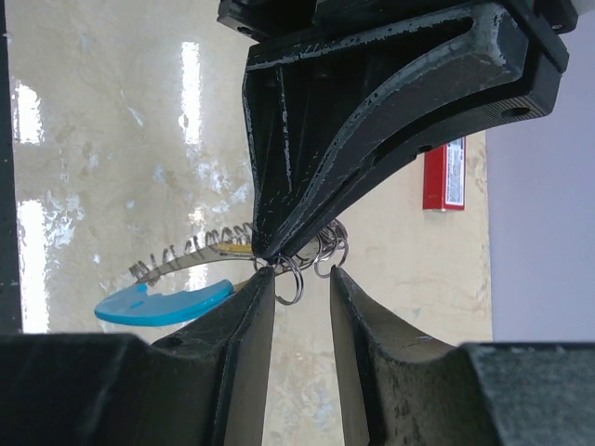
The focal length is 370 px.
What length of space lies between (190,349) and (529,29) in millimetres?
105

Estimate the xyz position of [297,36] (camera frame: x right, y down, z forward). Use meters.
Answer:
(-0.002, -0.065, 0.123)

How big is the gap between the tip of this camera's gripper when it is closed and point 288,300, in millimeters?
360

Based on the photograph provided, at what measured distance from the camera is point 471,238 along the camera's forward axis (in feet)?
2.130

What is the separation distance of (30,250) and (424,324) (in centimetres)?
55.1

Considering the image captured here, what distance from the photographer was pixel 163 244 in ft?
1.422

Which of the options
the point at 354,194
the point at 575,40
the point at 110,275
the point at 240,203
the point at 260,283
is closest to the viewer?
the point at 260,283

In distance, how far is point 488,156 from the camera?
2.183ft

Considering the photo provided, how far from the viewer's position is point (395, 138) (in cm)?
12.4

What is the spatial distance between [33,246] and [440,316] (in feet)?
1.905

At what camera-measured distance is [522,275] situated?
0.618 m

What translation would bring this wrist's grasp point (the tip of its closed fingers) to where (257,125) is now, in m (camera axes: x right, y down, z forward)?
(-0.018, -0.061, 0.003)

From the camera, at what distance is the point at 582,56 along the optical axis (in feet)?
1.722

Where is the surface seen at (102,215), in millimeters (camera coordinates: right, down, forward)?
(-226, -15, 407)

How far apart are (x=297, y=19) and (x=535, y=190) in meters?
0.593

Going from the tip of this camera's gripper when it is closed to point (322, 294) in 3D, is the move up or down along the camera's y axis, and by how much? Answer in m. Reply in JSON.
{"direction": "down", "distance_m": 0.075}

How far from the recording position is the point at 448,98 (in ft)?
0.325

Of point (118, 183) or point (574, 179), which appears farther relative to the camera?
point (574, 179)

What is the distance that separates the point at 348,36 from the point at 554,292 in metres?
0.624

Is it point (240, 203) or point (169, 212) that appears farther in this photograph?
point (240, 203)

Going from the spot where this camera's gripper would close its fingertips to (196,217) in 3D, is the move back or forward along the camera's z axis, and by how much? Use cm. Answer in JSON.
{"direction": "forward", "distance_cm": 30.0}

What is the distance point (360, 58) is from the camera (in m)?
0.110

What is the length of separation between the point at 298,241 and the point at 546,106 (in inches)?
3.82

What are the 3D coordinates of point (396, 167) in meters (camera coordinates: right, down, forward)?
(0.034, -0.023, 0.137)

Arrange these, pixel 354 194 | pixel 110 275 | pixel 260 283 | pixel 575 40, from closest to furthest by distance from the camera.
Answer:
pixel 260 283 < pixel 354 194 < pixel 110 275 < pixel 575 40

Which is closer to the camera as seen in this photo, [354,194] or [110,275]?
[354,194]

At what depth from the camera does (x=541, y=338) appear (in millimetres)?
594
